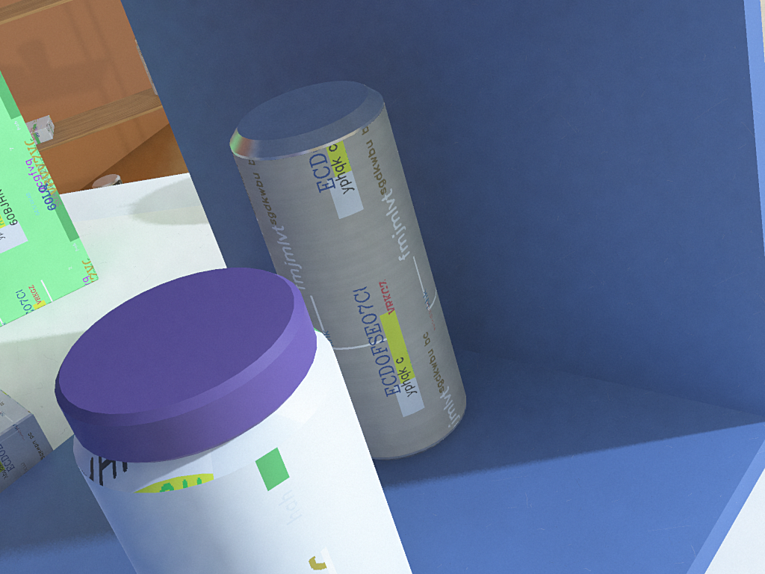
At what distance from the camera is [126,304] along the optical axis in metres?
0.27

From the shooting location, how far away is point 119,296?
582mm

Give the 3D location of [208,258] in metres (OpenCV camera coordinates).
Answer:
(-0.103, -0.017, 0.593)

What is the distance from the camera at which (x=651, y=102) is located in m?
0.30

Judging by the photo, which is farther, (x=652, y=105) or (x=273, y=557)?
(x=652, y=105)

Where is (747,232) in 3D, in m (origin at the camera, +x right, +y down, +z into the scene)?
(0.112, -0.017, 0.309)

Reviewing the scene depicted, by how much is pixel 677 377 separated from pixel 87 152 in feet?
10.95

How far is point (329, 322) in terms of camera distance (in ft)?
1.13

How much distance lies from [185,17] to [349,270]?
6.09 inches

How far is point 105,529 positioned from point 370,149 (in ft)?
0.61

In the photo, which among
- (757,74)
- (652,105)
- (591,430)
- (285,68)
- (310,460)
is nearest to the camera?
(310,460)

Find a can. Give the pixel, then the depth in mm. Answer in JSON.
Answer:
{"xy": [355, 256], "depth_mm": 329}

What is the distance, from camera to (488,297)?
0.40 meters

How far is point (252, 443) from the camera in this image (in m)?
0.23

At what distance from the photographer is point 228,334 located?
24.6 cm

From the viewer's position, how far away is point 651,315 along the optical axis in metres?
0.35

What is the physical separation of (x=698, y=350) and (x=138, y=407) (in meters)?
0.20

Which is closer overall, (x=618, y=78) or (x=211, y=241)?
(x=618, y=78)
